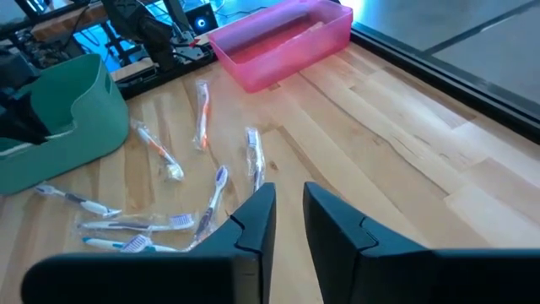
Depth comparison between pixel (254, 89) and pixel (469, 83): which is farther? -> Pixel (254, 89) is farther.
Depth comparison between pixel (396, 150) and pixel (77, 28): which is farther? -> Pixel (77, 28) is farther.
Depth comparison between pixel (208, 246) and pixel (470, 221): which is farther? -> Pixel (470, 221) is farther.
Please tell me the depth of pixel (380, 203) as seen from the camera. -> Roughly 310 mm.
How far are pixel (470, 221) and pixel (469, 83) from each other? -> Looks like 214 mm.
